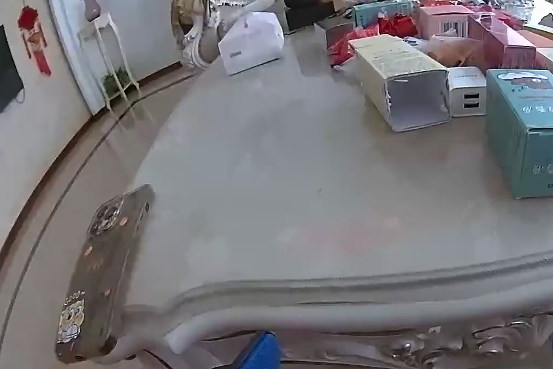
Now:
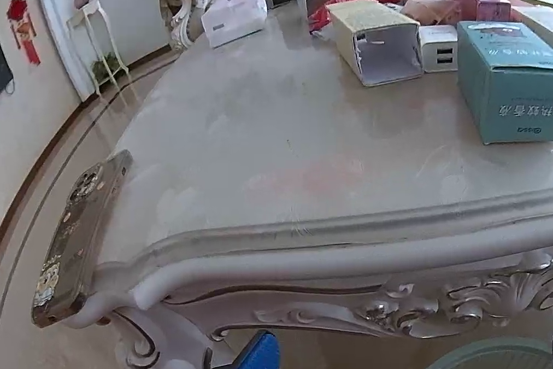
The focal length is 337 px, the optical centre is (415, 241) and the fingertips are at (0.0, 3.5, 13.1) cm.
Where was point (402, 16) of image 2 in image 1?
[428, 59]
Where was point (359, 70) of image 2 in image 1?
[388, 115]
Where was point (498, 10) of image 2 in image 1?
[524, 54]
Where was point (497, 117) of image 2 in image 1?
[530, 175]
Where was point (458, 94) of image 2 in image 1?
[486, 142]
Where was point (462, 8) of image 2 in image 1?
[486, 48]
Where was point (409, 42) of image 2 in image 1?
[438, 88]
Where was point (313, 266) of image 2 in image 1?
[350, 318]
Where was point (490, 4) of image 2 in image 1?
[516, 47]
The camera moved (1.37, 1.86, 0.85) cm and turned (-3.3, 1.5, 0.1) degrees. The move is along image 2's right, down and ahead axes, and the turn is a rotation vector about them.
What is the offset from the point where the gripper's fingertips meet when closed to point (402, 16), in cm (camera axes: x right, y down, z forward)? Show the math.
Same point in image 1: (428, 59)
Lens distortion: too large to triangulate
Estimated depth ≈ 20.5 cm
Right of the camera ≈ -0.9 cm
Down from the camera ≈ -16.3 cm
From the fingertips = (right, down, depth) - fingertips = (-0.9, -16.3, 20.5) - (0.0, 3.5, 13.1) = (-0.9, -19.8, 7.4) cm
Would closing now pinch that exact spot? no
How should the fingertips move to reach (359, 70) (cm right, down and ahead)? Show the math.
Same point in image 1: (388, 115)
Lens distortion: too large to triangulate
Estimated depth ≈ 21.5 cm
Right of the camera ≈ -4.0 cm
Down from the camera ≈ -12.1 cm
From the fingertips = (right, down, depth) - fingertips = (-4.0, -12.1, 21.5) - (0.0, 3.5, 13.1) = (-4.0, -15.6, 8.4) cm
Would closing now pinch that exact spot? no
